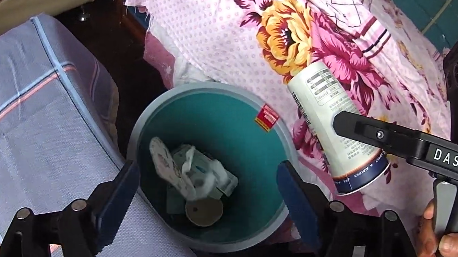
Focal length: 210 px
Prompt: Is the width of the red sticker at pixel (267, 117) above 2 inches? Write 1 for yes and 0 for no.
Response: 0

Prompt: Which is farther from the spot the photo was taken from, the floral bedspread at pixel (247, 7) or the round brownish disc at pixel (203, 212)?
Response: the round brownish disc

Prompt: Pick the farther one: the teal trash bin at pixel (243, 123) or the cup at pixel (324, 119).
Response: the teal trash bin

